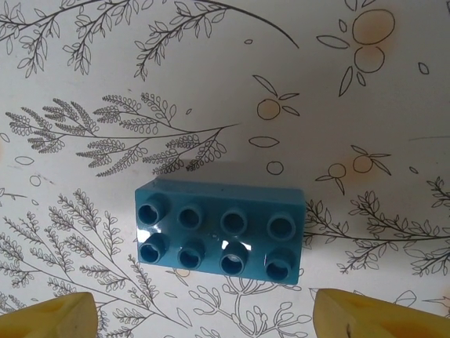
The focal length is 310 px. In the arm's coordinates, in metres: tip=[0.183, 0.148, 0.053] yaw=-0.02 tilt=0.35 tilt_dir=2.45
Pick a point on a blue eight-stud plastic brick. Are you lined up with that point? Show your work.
Blue eight-stud plastic brick: pixel (219, 230)
Spot straight below the gripper: (220, 271)
Offset right in the picture ≈ 0.000 m
Offset up in the picture ≈ 0.014 m
Picture right, in the arm's axes = (cos(yaw), sin(yaw)) = (cos(-0.02), sin(-0.02)) = (1.000, -0.020)
Picture up, in the arm's axes = (-sin(yaw), cos(yaw)) = (0.020, 1.000)
Move = offset right × picture right + offset up × picture up = 0.000 × (1.000, -0.020) + 0.014 × (0.020, 1.000) = (0.000, 0.014) m
Goal = tip + move = (0.183, 0.148) + (0.000, 0.014) = (0.183, 0.162) m
Length of the move = √(0.000² + 0.014²) = 0.014 m
Lined up (within 0.02 m)? 0.014 < 0.02, so yes
